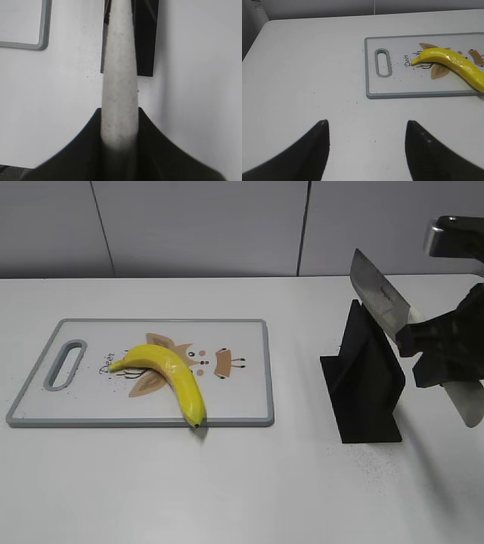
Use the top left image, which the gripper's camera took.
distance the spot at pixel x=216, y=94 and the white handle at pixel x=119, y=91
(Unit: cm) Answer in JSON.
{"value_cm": 23.0}
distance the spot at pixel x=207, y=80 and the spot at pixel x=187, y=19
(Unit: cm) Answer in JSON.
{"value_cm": 9.2}
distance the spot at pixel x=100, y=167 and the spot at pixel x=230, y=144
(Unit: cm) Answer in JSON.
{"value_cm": 25.2}
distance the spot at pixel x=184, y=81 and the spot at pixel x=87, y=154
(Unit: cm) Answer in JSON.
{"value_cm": 22.7}
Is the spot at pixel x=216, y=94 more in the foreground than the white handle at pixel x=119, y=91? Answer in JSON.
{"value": false}
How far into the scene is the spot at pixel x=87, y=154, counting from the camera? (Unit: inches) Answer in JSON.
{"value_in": 2.8}
